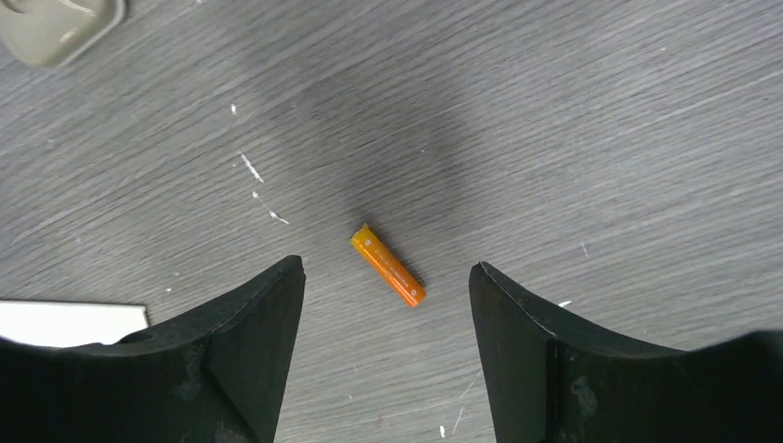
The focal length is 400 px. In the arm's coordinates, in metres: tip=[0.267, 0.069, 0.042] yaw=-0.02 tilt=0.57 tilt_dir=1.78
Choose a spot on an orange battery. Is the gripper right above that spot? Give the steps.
Orange battery: at (366, 242)
Spot straight below the gripper: (397, 237)
Gap right in the image ≈ -0.013 m
Gap up in the image ≈ 0.000 m
Image right, in the arm's axes = (cos(yaw), sin(yaw)) = (cos(-0.02), sin(-0.02)) = (1.000, -0.020)
Image up, in the arm's axes = (-sin(yaw), cos(yaw)) = (0.020, 1.000)
Move = gap right · image right + gap up · image up = -0.013 · (1.000, -0.020) + 0.000 · (0.020, 1.000) = (-0.013, 0.000) m
Target = tip + move = (0.267, 0.069) + (-0.013, 0.000) = (0.254, 0.069) m
Length of the move = √((-0.013)² + 0.000²) = 0.013 m
Lined up (within 0.02 m)? 0.013 < 0.02, so yes
